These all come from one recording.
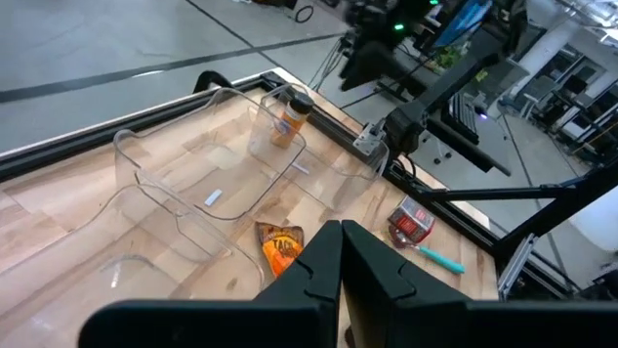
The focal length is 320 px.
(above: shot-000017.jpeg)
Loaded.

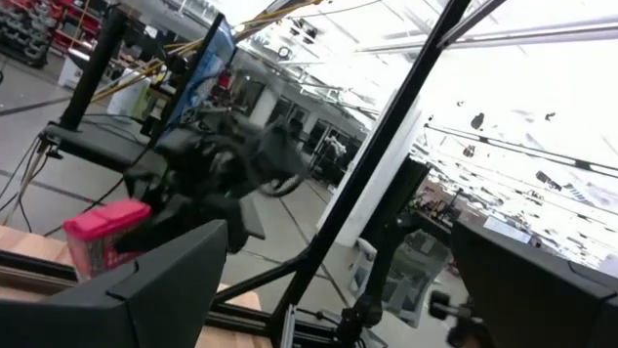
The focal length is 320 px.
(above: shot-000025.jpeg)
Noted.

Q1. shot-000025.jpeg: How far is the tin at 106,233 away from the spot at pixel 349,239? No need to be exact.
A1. 15 ft

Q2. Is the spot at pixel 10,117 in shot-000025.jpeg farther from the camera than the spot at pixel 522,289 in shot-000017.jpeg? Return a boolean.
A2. true

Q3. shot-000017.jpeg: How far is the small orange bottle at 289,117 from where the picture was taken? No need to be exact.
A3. 2 ft

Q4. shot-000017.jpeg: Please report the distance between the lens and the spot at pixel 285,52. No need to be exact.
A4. 11 ft

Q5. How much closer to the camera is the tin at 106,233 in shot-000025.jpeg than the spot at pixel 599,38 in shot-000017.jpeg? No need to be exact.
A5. 13 ft

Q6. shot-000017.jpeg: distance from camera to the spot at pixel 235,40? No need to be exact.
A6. 10 ft

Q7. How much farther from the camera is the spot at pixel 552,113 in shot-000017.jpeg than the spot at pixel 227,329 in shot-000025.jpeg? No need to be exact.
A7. 14 ft

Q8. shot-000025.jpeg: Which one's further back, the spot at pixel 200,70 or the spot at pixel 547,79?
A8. the spot at pixel 547,79

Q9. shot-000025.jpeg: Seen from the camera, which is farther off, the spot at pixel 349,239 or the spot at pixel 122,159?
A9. the spot at pixel 349,239

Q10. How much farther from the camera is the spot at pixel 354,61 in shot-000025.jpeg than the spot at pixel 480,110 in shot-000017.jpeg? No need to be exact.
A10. 12 ft

